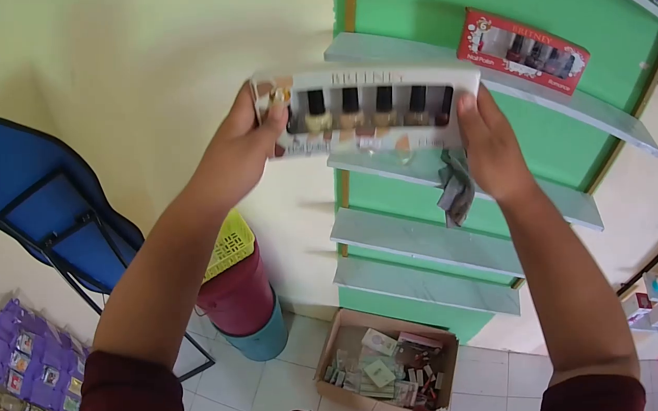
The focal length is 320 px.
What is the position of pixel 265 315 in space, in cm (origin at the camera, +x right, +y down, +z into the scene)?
(-24.5, 40.1, 112.9)

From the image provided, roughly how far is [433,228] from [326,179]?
0.308m

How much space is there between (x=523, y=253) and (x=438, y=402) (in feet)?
4.001

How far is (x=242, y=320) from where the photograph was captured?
3.313ft

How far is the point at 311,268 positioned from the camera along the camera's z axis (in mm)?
1177

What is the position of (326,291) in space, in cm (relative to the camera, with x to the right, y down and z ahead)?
(-1.2, 35.1, 128.4)

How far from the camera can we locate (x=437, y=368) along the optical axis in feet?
4.166

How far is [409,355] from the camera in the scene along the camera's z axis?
4.392 ft

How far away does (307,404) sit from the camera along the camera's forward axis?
3.981 feet

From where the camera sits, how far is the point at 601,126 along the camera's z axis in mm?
379

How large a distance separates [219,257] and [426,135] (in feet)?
2.642

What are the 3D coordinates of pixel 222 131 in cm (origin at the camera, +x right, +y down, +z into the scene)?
(-10.0, -7.0, 28.2)

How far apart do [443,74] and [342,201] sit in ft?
1.941

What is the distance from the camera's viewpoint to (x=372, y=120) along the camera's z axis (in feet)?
1.013

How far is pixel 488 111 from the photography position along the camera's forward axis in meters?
0.272

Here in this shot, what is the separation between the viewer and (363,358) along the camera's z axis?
1.316 metres

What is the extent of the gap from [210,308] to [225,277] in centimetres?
12.3

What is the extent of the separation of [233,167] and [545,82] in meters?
0.484
